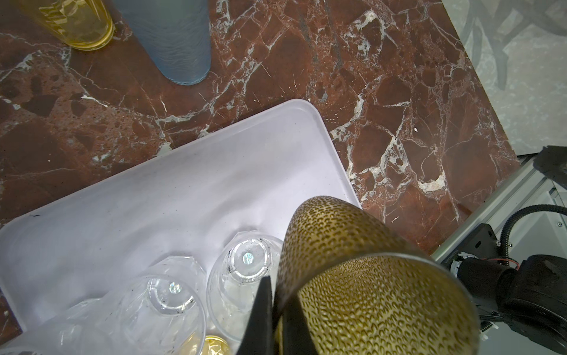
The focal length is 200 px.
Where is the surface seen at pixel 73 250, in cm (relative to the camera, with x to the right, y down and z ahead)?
(-22.3, 7.3, 21.2)

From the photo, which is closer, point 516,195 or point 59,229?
point 59,229

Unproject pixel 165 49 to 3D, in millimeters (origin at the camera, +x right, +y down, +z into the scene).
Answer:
(-109, -110, 185)

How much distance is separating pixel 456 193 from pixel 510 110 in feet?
0.778

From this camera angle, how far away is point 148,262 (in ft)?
0.751

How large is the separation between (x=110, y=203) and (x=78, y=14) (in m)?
0.197

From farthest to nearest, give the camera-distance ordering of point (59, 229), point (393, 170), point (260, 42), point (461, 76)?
point (461, 76) → point (393, 170) → point (260, 42) → point (59, 229)

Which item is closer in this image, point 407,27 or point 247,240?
point 247,240

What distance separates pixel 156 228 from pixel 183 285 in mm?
72

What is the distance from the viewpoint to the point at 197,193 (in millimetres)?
248

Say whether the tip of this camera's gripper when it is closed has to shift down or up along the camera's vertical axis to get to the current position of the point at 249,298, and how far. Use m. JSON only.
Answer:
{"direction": "down", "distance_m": 0.093}

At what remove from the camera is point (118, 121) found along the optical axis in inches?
9.29

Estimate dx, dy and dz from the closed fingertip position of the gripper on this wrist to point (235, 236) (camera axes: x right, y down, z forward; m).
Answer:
(-0.059, 0.021, 0.161)

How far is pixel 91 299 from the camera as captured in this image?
21.3cm

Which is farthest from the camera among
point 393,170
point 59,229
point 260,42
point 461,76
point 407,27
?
point 461,76

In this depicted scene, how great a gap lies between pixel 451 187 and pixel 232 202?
0.379 m

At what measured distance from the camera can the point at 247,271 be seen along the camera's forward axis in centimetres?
25.4

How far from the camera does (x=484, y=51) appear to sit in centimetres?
41.2

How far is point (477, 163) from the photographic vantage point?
37.4 cm

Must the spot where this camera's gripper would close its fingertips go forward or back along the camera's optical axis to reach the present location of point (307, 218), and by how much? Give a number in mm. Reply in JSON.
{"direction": "forward", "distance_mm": 20}

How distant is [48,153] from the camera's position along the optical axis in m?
0.217

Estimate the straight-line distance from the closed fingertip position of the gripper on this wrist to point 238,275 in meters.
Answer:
0.179

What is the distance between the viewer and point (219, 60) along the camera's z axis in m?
0.271

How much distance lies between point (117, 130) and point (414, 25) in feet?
1.642

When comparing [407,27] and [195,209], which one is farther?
[407,27]

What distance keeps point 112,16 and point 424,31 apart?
1.622ft

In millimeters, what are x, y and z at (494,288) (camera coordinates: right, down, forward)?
(294, 145, 276)
